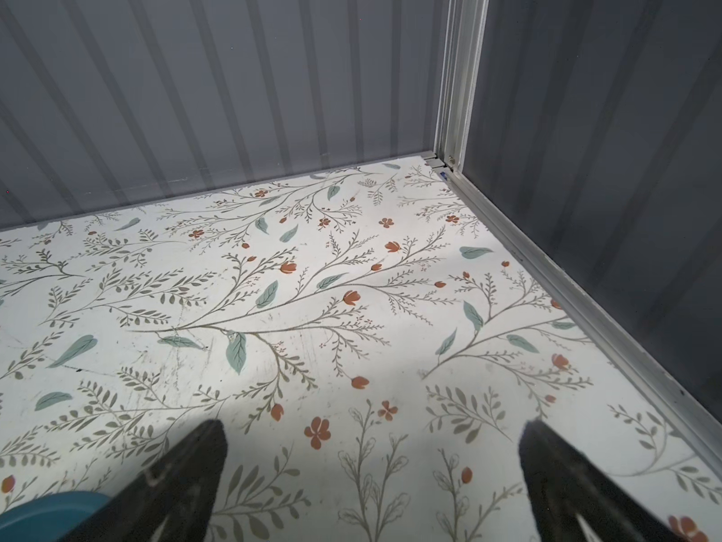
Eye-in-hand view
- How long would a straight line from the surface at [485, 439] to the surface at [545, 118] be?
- Roughly 30.3 centimetres
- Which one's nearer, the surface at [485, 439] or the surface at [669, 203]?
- The surface at [485, 439]
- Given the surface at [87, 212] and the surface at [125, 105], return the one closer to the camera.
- The surface at [125, 105]
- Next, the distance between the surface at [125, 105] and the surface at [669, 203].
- Roughly 54.7 centimetres
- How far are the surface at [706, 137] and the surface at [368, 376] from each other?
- Roughly 27.3 centimetres
